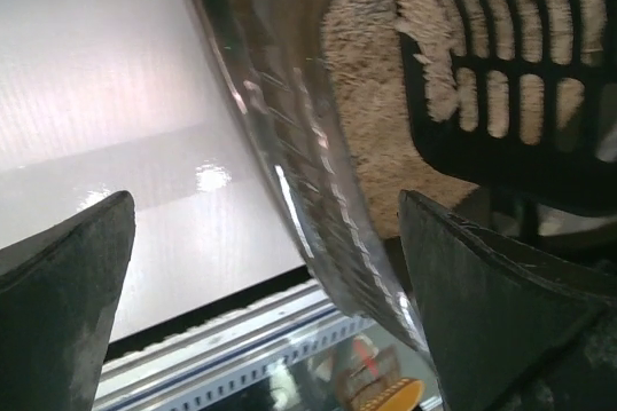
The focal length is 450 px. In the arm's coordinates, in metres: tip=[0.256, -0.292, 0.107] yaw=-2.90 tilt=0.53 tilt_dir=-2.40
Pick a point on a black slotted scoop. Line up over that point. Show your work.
Black slotted scoop: at (572, 179)
Spot straight below the gripper: (177, 83)
Offset right in the picture: about 0.127 m
Offset up in the picture: about -0.018 m
Picture right, in the arm's axes = (cos(yaw), sin(yaw)) = (cos(-2.90), sin(-2.90)) = (-0.971, -0.239)
Picture up, in the arm's axes = (-sin(yaw), cos(yaw)) = (0.239, -0.971)
Move = offset right * picture right + offset up * picture up = 0.127 * (-0.971, -0.239) + (-0.018) * (0.239, -0.971) = (-0.128, -0.013) m
Target = tip + move = (0.256, -0.292) + (-0.128, -0.013) = (0.128, -0.305) m
Length of the move = sqrt((-0.128)^2 + (-0.013)^2) = 0.129 m
Lined up before moving (within 0.02 m)? 0.129 >= 0.02, so no
